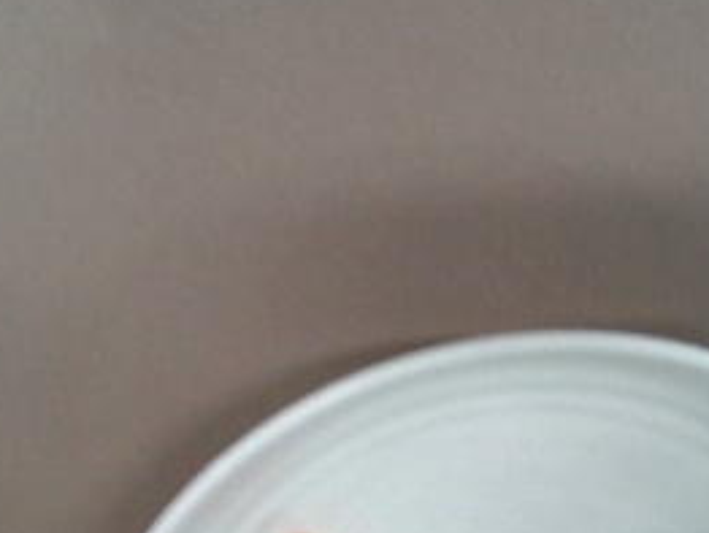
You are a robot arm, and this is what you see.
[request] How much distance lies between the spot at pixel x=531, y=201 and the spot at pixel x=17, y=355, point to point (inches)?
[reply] about 4.4 inches
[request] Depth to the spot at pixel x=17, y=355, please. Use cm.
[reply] about 21.8 centimeters
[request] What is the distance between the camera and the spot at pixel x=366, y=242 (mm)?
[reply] about 218 millimeters
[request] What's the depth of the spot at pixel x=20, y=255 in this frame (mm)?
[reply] about 216 millimeters
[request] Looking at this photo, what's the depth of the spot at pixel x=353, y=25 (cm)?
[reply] about 21.2 centimeters
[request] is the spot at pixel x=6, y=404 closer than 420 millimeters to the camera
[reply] yes
